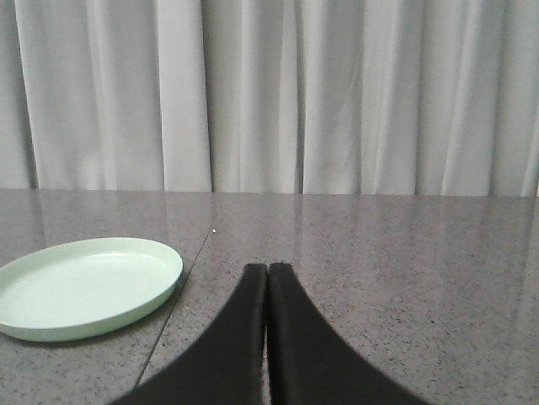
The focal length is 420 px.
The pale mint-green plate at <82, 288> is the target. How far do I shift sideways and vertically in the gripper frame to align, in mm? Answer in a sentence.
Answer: Aligning the claw with the pale mint-green plate at <82, 288> in the gripper's own frame takes 187 millimeters to the left and 178 millimeters down.
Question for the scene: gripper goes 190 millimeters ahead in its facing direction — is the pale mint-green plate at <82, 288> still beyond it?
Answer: Yep.
